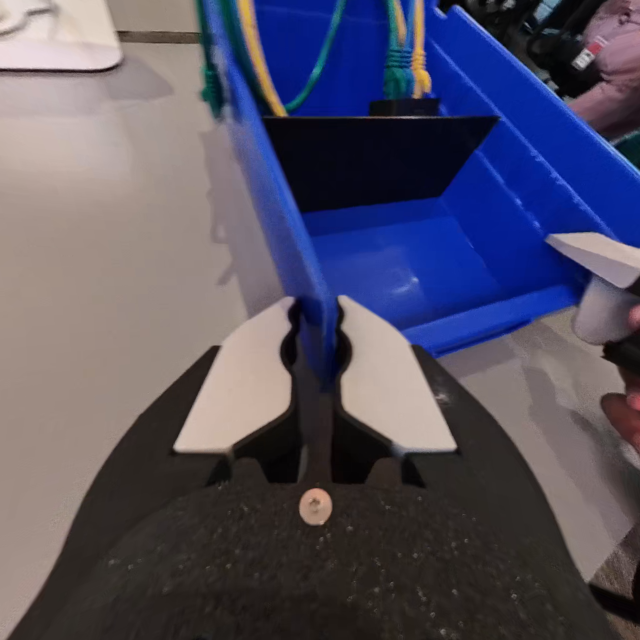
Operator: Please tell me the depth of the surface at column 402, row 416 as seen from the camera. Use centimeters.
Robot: 7.0
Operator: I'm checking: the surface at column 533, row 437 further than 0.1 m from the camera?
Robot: Yep
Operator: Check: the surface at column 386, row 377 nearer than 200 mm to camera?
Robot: Yep
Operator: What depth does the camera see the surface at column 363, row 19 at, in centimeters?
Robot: 23.2
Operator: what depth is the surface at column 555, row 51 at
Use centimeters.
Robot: 135.1
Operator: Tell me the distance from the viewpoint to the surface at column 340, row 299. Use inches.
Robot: 4.8
